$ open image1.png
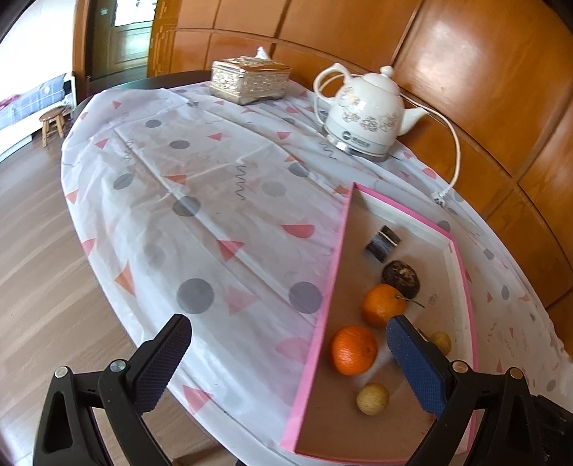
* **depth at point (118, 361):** 2.4 inches.
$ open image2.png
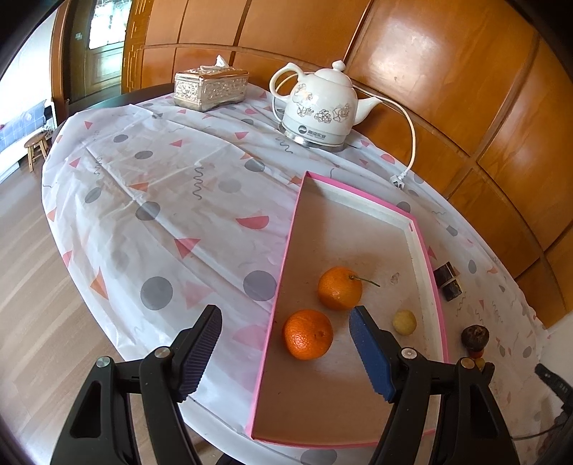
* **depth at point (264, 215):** 10.2 inches.
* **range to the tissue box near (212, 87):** 15.6 inches.
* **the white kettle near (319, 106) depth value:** 14.0 inches.
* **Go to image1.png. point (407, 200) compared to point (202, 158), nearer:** Point (202, 158).
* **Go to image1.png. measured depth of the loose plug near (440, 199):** 15.6 inches.
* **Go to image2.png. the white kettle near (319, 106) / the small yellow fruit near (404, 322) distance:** 15.3 inches.
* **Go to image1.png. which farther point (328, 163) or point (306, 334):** Point (328, 163).
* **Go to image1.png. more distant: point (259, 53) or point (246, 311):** Point (259, 53).
